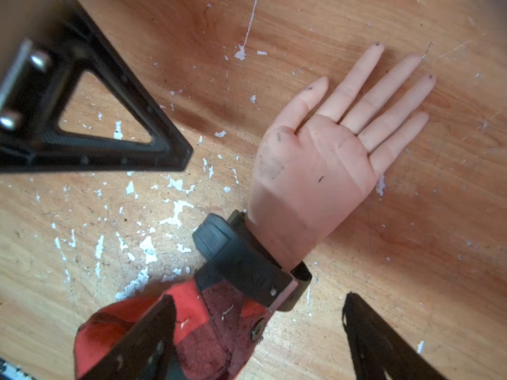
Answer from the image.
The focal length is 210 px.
To aim at the red-checked sleeve, must I shift up or down in what my camera sees? Tell me briefly.
Answer:
In the picture, down.
how far left-right is the red-checked sleeve relative to the hand
Answer in a sentence.
Answer:
I'd say 0.024 m to the left.
If I'm looking through this camera, how far away is the red-checked sleeve? Answer in a sentence.
Answer:
That's 0.127 m.
